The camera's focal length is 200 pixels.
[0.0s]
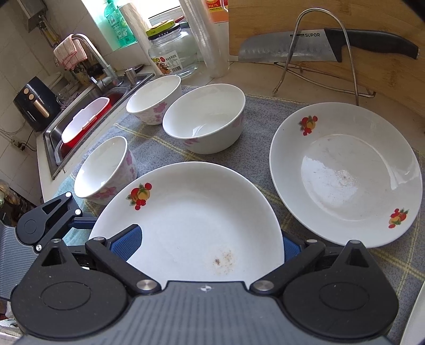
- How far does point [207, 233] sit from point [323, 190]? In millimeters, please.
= 124
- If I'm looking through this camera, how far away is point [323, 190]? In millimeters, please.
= 176
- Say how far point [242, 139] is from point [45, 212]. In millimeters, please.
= 262
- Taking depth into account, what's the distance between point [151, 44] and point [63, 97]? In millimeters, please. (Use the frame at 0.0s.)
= 784
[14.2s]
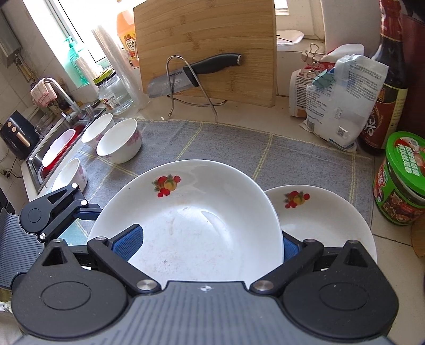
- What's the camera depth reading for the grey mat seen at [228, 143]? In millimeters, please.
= 337
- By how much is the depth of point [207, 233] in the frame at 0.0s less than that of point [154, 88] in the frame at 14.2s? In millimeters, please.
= 277
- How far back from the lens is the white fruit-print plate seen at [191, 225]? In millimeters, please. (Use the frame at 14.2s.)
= 161
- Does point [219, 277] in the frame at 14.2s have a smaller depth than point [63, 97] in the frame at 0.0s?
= yes
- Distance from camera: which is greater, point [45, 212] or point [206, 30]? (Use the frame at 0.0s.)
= point [206, 30]
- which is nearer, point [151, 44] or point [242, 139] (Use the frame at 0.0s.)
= point [242, 139]
